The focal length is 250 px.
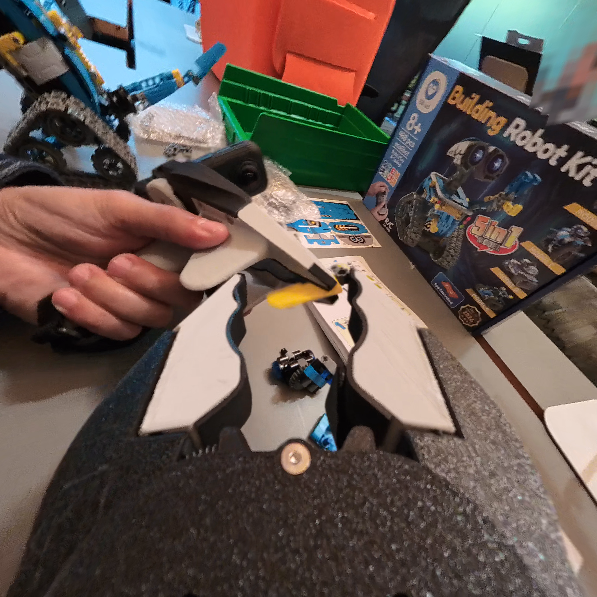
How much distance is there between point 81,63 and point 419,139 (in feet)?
1.377

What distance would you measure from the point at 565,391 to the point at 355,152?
0.484 meters

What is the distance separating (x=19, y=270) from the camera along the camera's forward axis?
137mm

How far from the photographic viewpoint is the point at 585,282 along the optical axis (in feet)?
8.963

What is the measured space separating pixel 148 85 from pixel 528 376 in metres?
0.605

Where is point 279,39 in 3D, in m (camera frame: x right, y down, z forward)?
(-0.034, -0.464, 0.450)

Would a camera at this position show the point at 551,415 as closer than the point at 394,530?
No

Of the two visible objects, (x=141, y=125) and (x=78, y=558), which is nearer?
(x=78, y=558)

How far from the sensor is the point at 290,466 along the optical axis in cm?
5.2

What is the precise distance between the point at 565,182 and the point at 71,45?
19.47 inches

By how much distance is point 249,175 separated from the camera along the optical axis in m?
0.228

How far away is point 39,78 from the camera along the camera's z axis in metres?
0.236

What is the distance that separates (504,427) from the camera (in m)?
0.061

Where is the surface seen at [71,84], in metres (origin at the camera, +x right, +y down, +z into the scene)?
(-0.229, -0.216, 0.252)

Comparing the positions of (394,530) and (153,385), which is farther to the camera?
(153,385)

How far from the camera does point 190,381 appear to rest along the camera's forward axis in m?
0.072

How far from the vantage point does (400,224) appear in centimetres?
43.4
